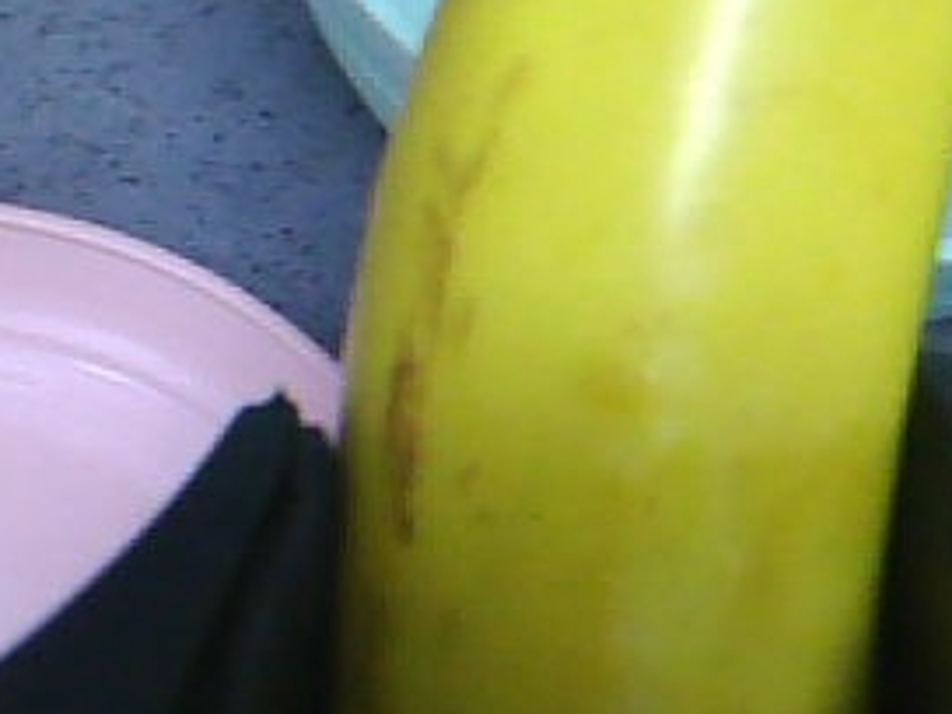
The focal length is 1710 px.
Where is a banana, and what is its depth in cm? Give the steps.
Location: (670, 176)
Endpoints: (381, 185), (926, 279)
Size in the image = √((926 − 381)² + (279 − 185)²) = 553 px
Actual size ≈ 3.7 cm
Distance = focal length × actual size / size in the image = 1710 × 3.7 / 553 = 11.4 cm
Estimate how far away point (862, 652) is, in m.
0.11
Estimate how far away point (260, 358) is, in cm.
28.0
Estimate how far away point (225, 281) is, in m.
0.31
